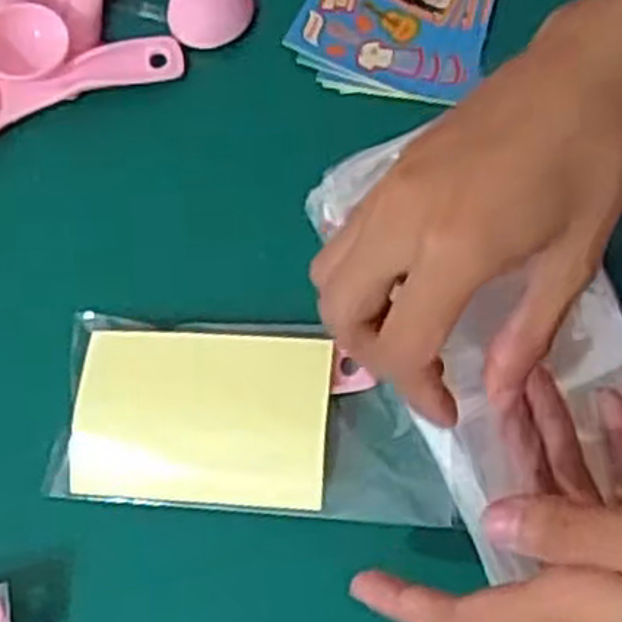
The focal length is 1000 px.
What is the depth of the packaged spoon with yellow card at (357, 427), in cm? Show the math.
Edge pixels: (45, 477), (458, 511)
Real size ≈ 15.0 cm
Size in pixels = √((458 - 45)² + (511 - 477)²) = 414 px
Distance from the camera = focal length · real size / size in pixels = 1000 · 15.0 / 414 = 36.2 cm
